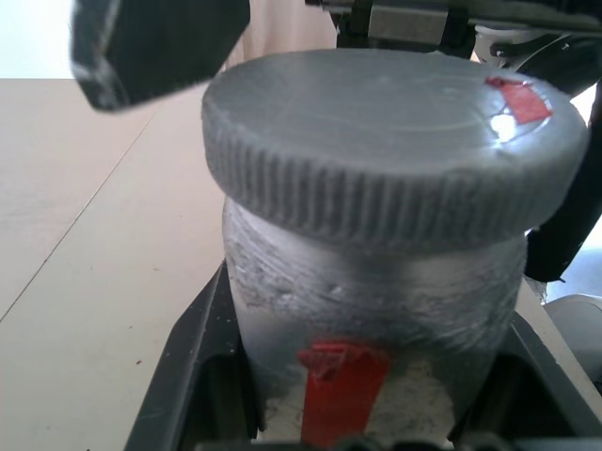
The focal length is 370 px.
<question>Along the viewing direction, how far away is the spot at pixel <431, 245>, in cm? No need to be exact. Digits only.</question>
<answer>5</answer>
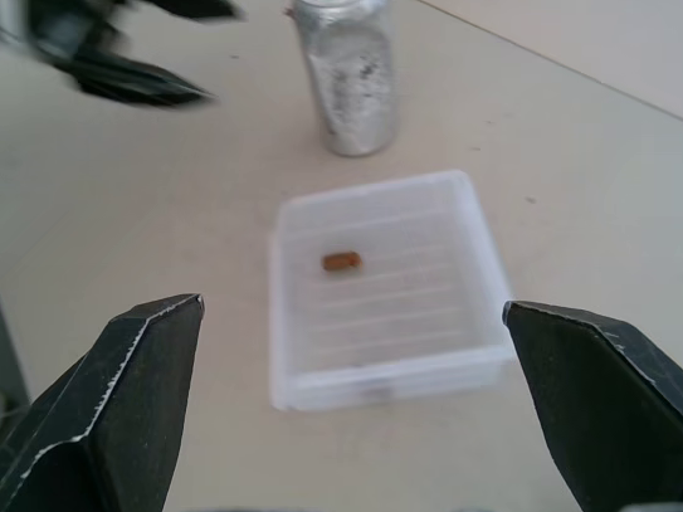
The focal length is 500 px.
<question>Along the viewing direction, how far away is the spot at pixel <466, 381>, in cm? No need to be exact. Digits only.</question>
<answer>23</answer>
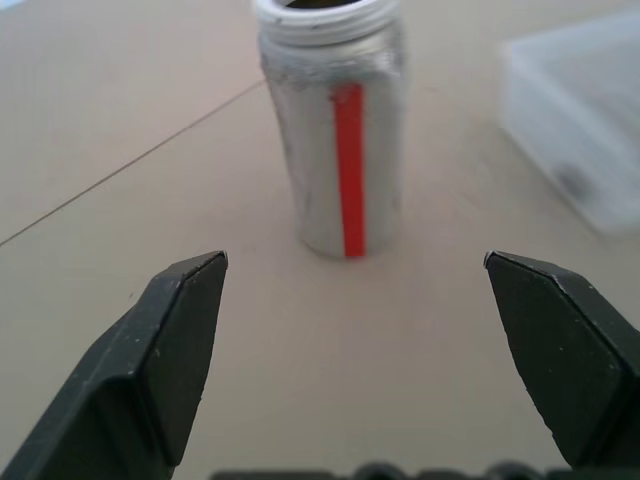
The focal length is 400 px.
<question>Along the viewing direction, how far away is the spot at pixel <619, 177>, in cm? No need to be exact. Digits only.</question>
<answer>15</answer>
